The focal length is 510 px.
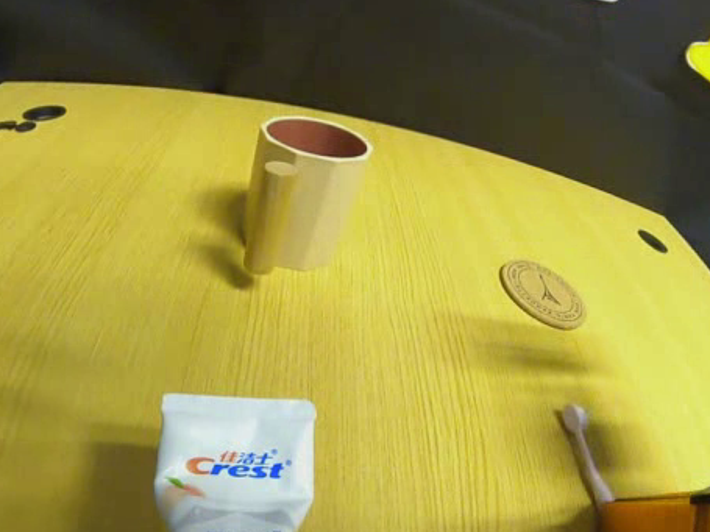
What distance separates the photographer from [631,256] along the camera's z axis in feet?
1.959

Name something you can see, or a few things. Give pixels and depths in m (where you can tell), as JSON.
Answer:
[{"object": "beige cup", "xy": [305, 191]}, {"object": "toothbrush", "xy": [598, 490], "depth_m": 0.271}, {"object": "white toothpaste tube", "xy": [233, 501], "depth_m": 0.121}]

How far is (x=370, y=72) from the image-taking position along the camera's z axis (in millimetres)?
607

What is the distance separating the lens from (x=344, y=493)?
0.231 metres

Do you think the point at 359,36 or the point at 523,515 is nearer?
the point at 523,515

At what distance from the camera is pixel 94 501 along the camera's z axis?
0.599 ft

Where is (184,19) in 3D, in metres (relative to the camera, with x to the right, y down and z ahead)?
(-0.185, -0.360, 0.533)

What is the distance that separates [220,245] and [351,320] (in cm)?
12.0

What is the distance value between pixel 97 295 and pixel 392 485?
0.226 metres

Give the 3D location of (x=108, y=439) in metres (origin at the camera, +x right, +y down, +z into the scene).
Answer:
(-0.121, 0.097, 0.213)

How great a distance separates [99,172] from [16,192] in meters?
0.082

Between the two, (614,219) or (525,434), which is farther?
(614,219)

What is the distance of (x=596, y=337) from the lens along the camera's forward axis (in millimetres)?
420

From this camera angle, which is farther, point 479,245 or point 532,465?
point 479,245

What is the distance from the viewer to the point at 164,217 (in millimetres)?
381

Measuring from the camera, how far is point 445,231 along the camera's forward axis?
0.485 m

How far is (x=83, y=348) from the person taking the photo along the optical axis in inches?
10.02

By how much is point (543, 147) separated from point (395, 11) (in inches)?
11.80
